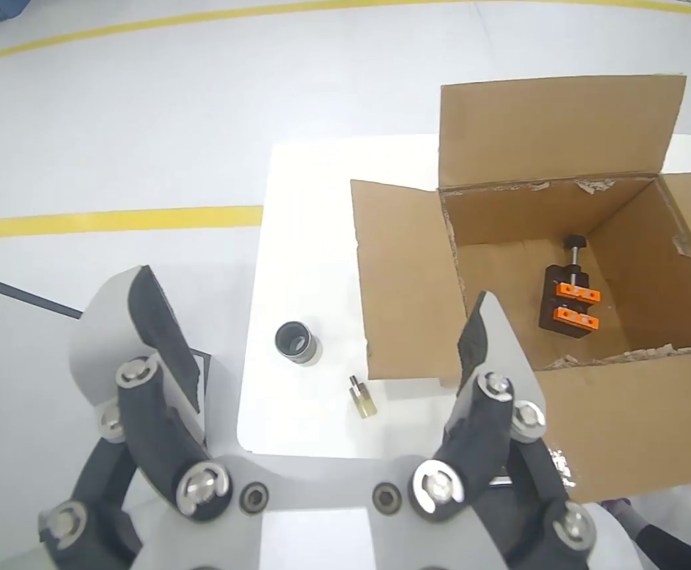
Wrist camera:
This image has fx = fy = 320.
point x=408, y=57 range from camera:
163 centimetres
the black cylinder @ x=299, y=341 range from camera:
46 centimetres
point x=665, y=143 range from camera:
39 centimetres
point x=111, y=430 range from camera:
8 centimetres
